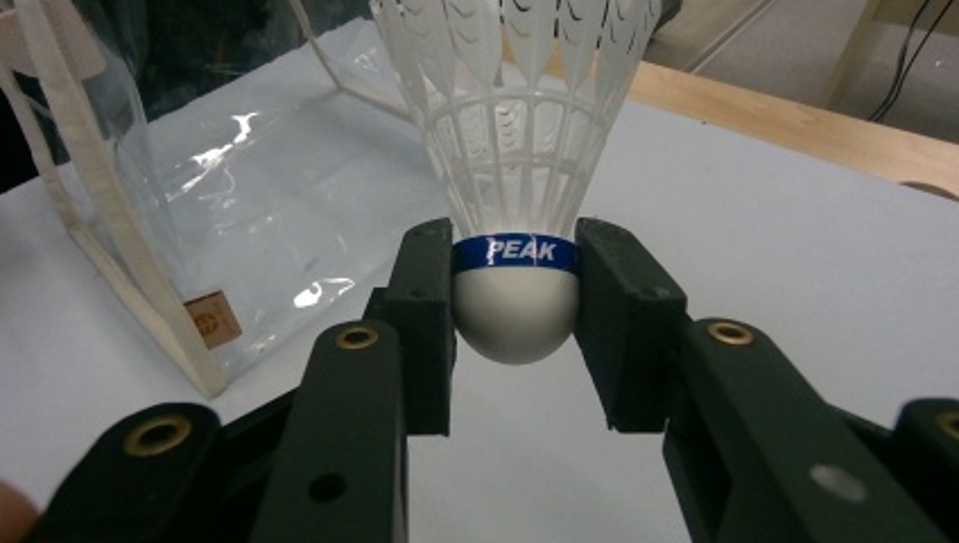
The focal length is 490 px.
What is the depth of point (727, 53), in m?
1.833
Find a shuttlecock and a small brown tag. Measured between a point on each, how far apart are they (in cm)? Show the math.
Shuttlecock: pixel (519, 170), depth: about 9.7 cm
Small brown tag: pixel (211, 320), depth: about 23.7 cm
Difference in the image plane: about 14.4 cm
Depth difference = 23.7 - 9.7 = 14.0 cm
Straight-line distance = sqrt(difference in the image plane^2 + depth difference^2) = sqrt(14.4^2 + 14.0^2) = 20.1 cm
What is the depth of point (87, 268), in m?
0.326
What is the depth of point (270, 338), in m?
0.277
